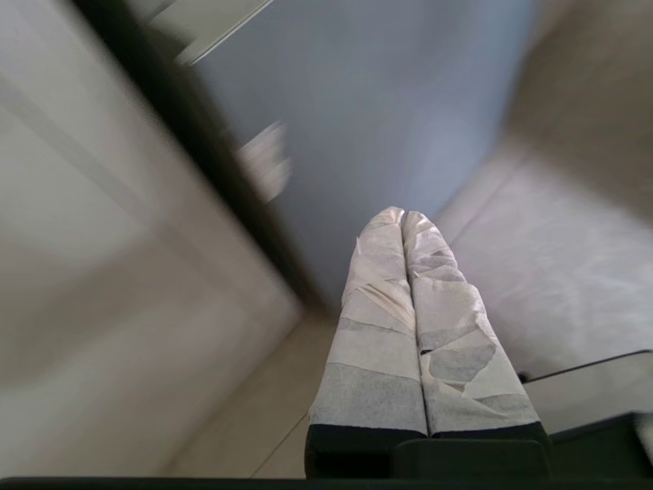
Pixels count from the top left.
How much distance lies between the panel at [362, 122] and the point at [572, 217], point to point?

roughly 73.1 cm

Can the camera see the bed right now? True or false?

false

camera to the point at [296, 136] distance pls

roughly 42.7 cm

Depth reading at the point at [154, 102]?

roughly 38.5 cm

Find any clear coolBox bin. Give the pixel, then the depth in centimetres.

not visible

